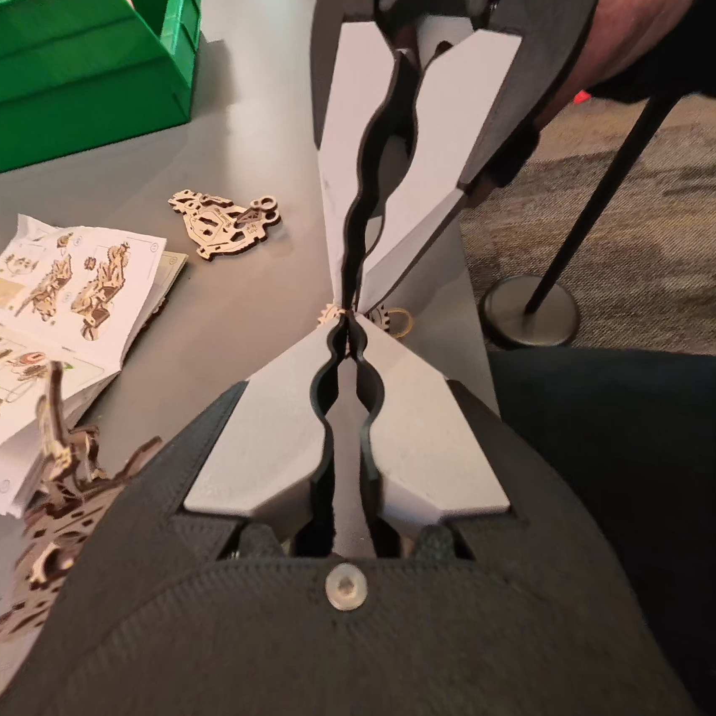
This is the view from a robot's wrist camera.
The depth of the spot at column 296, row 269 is 218 mm.
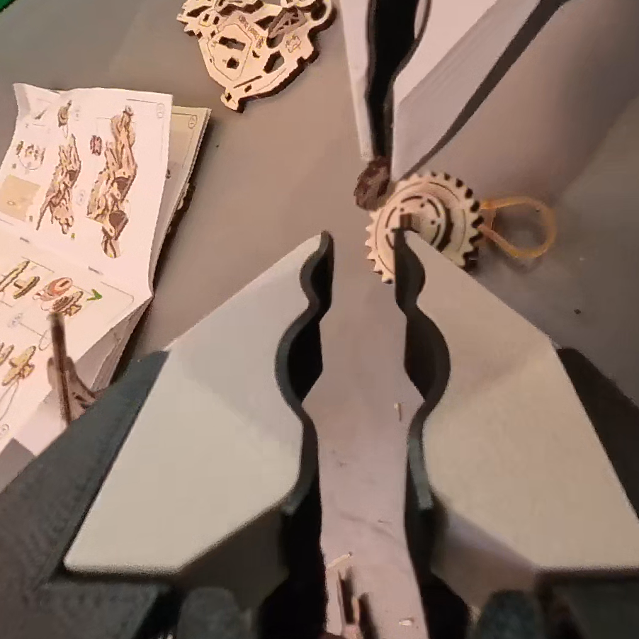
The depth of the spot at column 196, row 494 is 73 mm.
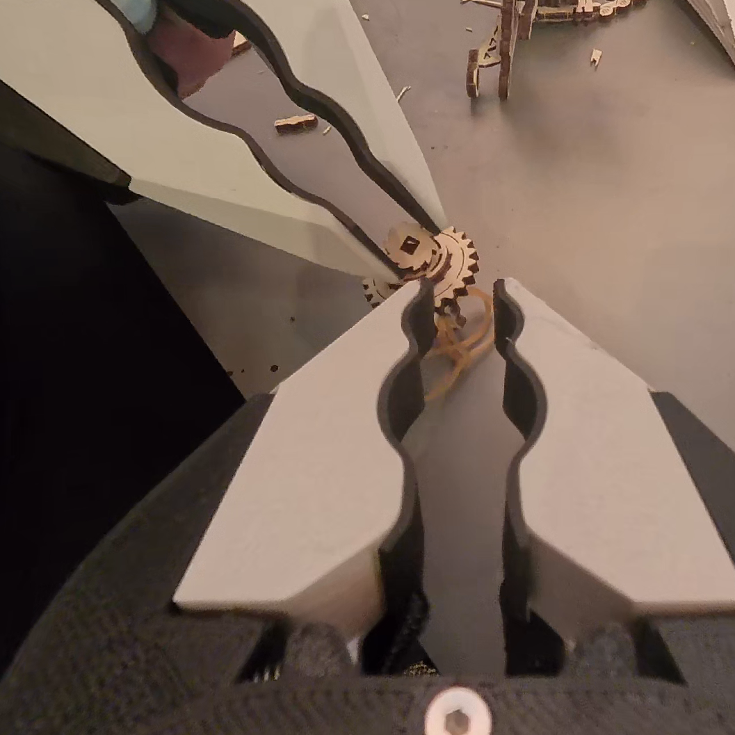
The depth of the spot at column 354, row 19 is 129 mm.
